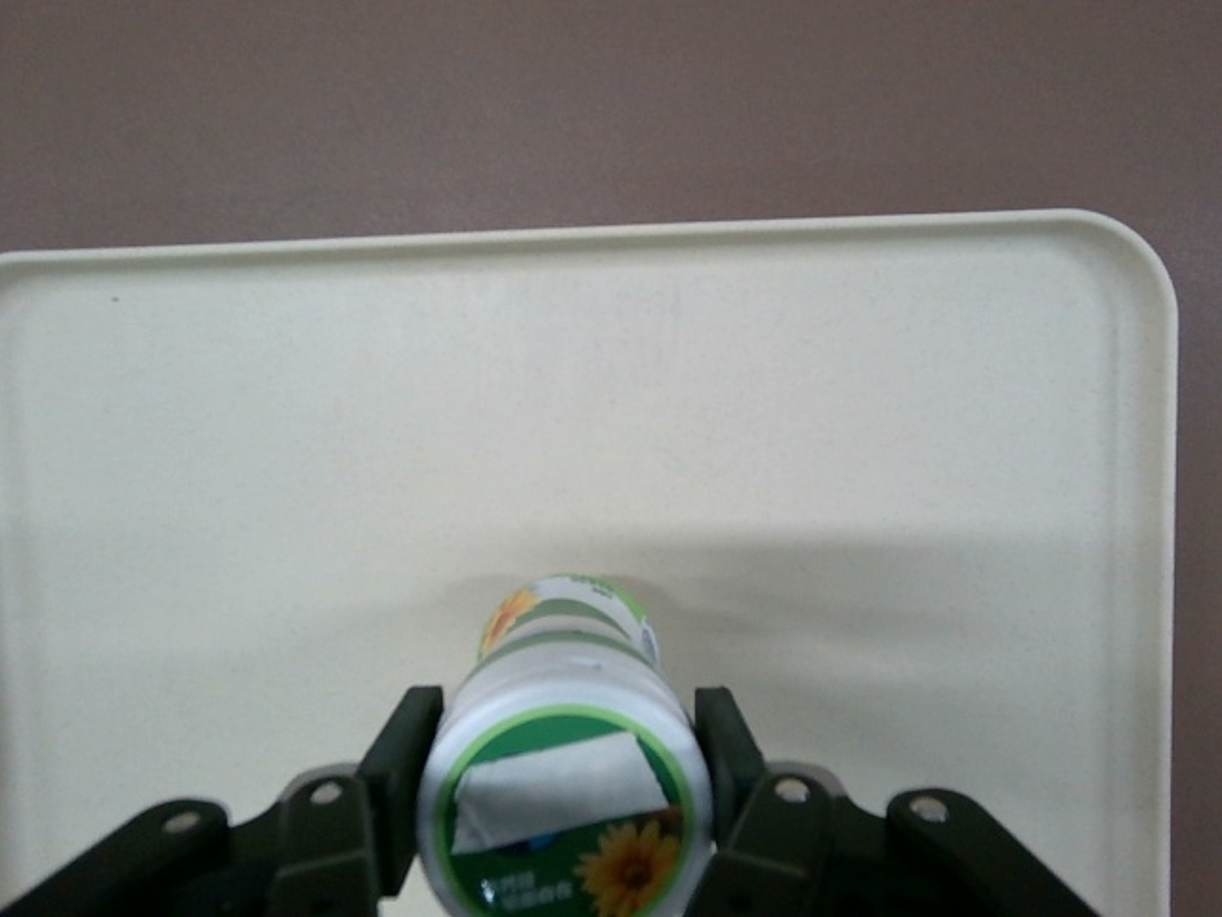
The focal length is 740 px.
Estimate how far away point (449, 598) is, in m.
0.242
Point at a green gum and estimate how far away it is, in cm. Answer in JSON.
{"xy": [564, 765], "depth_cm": 12.4}
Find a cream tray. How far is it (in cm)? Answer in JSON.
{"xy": [860, 421], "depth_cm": 23.5}
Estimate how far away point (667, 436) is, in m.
0.237
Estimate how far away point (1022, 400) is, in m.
0.233
